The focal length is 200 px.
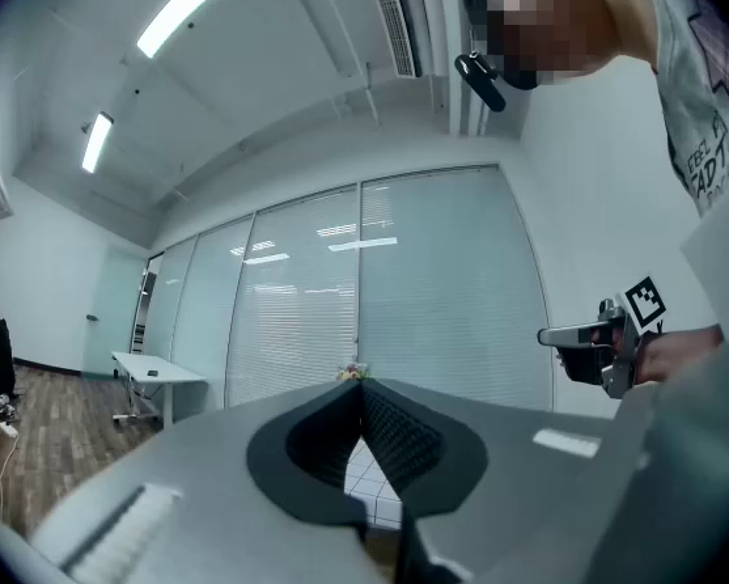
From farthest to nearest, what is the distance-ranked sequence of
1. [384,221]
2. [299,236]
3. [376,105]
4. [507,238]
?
[376,105] > [299,236] > [384,221] > [507,238]

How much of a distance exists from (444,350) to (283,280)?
1.209 meters

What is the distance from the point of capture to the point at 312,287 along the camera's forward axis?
135.6cm

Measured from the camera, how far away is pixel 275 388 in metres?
1.235

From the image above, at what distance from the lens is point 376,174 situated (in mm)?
1456

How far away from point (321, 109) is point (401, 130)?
3.455 ft

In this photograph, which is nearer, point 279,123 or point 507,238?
point 507,238

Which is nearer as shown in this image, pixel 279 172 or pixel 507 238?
pixel 507 238

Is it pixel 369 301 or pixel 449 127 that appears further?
pixel 449 127

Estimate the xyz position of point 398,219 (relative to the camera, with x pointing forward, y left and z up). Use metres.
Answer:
(1.314, -0.239, 0.506)

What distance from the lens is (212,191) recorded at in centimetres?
233.1

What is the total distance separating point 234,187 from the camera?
211.7 cm

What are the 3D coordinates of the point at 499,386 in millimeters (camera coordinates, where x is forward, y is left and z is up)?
(873, -704, -503)

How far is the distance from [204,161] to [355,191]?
264.6cm

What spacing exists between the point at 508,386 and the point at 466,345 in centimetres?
32.3

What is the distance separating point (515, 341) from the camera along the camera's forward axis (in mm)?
911

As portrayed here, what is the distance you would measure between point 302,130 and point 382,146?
4.181 feet

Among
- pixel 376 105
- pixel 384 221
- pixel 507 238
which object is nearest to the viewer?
pixel 507 238

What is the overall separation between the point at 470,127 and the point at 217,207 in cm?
299.9

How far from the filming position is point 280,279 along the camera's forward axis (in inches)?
57.56

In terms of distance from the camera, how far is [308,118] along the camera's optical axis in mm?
1862

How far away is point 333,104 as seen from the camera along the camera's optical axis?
1.594m

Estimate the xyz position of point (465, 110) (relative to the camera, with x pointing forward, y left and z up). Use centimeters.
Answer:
(131.0, -95.1, 167.5)
